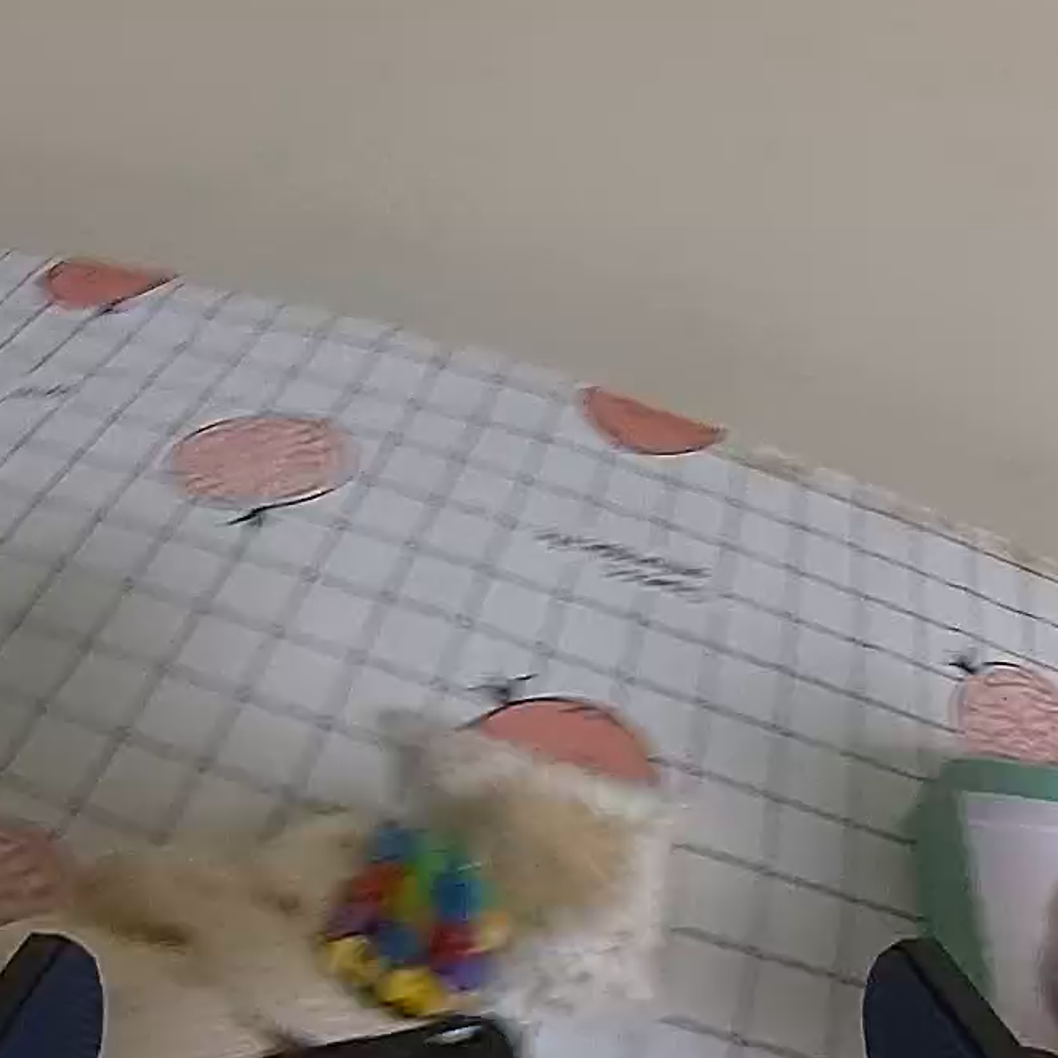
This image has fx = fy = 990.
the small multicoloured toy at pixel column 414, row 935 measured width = 39 mm
